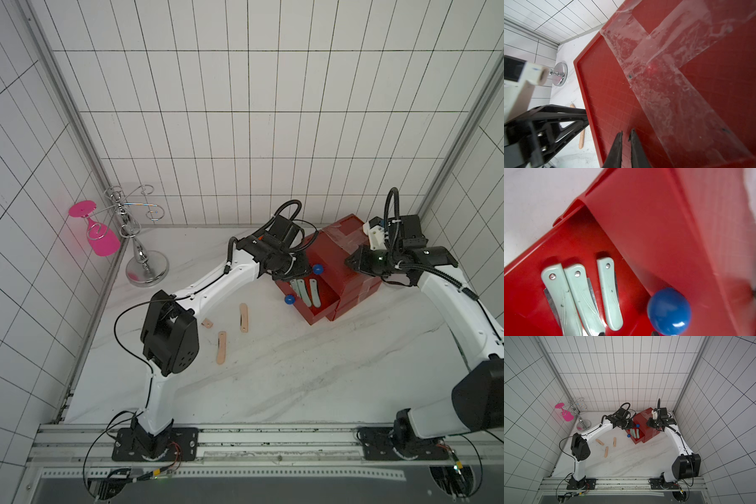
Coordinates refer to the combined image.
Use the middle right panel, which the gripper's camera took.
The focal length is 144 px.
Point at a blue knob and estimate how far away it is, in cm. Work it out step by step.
Pixel: (669, 311)
Edges: (654, 328), (684, 297)
Size in pixels = sqrt((684 - 654)^2 + (328 - 297)^2) = 43 px
Actual size ≈ 2.9 cm
Distance = focal length * actual size / size in pixels = 144 * 2.9 / 43 = 9.7 cm
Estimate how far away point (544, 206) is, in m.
0.216
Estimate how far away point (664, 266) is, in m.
0.095
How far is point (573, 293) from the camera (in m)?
0.161
